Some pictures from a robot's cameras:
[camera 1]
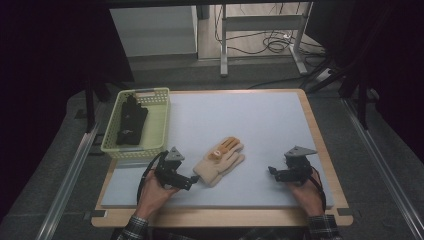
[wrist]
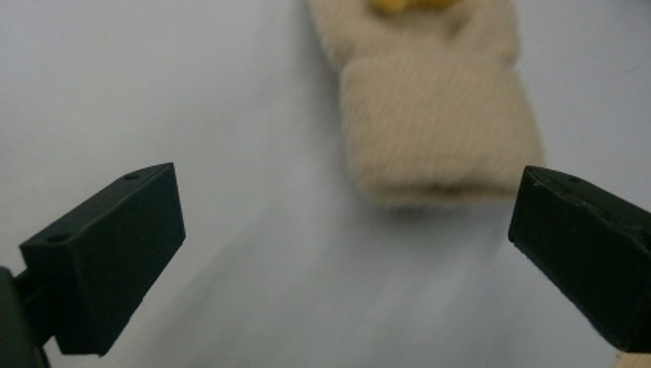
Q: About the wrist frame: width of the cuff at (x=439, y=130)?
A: ~6 centimeters
